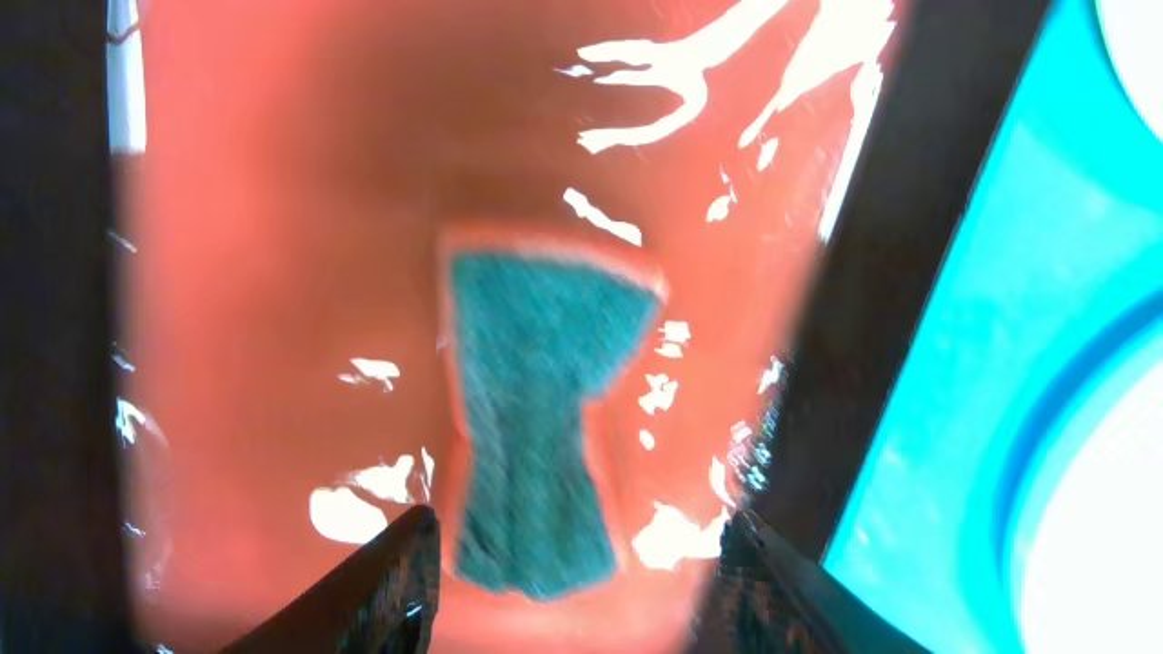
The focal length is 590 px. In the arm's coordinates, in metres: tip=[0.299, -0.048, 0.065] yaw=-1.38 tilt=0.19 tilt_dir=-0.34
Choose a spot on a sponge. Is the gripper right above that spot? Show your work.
Sponge: at (551, 315)
Spot straight below the gripper: (561, 421)
Gap right in the picture ≈ -0.002 m
Gap up in the picture ≈ 0.025 m
Picture right, in the arm's axes = (cos(yaw), sin(yaw)) = (cos(-1.38), sin(-1.38)) = (0.190, -0.982)
Picture up, in the arm's axes = (-sin(yaw), cos(yaw)) = (0.982, 0.190)
Move = gap right × picture right + gap up × picture up = -0.002 × (0.190, -0.982) + 0.025 × (0.982, 0.190) = (0.024, 0.007) m
New position = tip + move = (0.299, -0.048) + (0.024, 0.007) = (0.323, -0.041) m
Length of the move = √(0.024² + 0.007²) = 0.025 m
Lined up (within 0.02 m)? 0.025 ≥ 0.02, so no
